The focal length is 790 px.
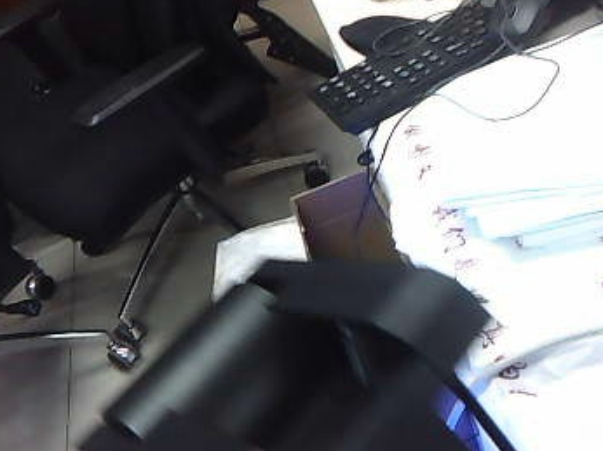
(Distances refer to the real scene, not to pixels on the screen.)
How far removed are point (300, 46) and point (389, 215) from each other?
1.43 meters

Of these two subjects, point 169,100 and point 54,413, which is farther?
point 54,413

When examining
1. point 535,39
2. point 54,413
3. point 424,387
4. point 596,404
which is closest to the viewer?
point 424,387

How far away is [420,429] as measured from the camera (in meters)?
0.19

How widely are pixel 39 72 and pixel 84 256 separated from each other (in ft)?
1.71

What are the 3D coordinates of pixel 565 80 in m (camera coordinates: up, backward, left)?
(0.135, -0.737, -0.246)

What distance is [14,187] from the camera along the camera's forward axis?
1.60m

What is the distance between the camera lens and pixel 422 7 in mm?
1048

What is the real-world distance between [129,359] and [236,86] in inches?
25.76

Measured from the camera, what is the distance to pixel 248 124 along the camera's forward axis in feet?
5.26

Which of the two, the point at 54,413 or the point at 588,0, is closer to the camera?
the point at 588,0

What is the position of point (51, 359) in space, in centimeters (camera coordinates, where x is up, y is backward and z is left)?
(-31.7, -188.6, 59.1)

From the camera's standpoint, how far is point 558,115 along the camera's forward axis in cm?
70.8

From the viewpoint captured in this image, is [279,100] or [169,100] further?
[279,100]

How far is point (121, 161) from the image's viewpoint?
1492 mm

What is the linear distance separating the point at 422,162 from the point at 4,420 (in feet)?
4.54

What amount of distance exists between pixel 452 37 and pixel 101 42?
101.7 cm

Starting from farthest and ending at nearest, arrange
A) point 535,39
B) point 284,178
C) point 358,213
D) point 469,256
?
point 284,178
point 358,213
point 535,39
point 469,256

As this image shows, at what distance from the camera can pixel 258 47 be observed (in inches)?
90.98

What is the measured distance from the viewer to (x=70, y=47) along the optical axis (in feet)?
5.99

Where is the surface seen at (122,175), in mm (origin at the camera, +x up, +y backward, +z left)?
(96, -1490, 337)

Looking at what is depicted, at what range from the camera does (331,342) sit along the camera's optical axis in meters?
0.24

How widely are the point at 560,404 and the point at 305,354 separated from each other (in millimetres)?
416
